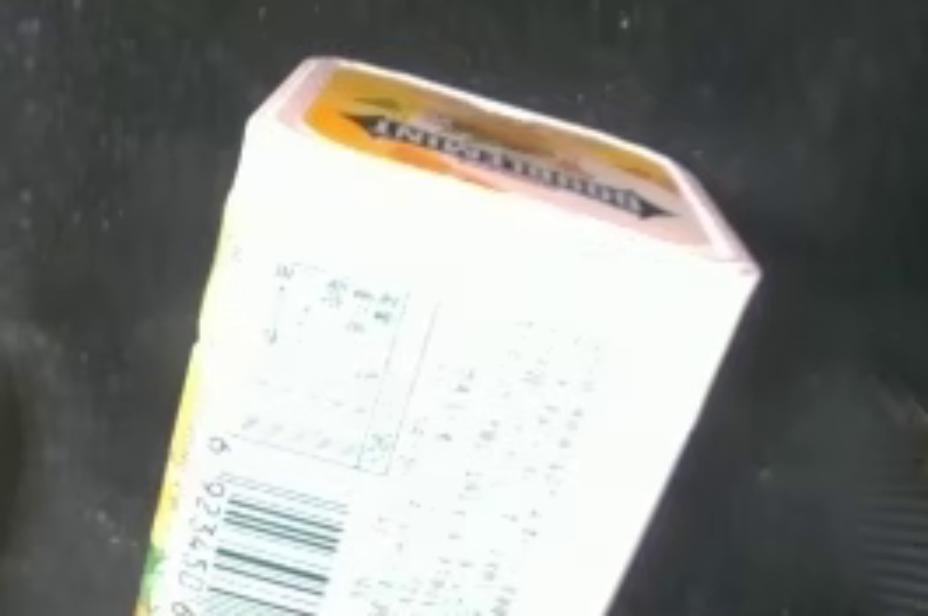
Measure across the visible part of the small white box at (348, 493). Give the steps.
Real size ≈ 4.1 cm
Edge pixels: (168, 446), (625, 567)
Apparent size = √((625 − 168)² + (567 − 446)²) = 473 px
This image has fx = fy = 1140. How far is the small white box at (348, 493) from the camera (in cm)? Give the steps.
Distance from the camera = focal length × real size / apparent size = 1140 × 4.1 / 473 = 9.9 cm
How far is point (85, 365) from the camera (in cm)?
13.5
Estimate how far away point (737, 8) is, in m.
0.113
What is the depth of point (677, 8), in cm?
11.3
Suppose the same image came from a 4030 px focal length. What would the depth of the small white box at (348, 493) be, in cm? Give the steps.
Distance from the camera = focal length × real size / apparent size = 4030 × 4.1 / 473 = 34.9 cm
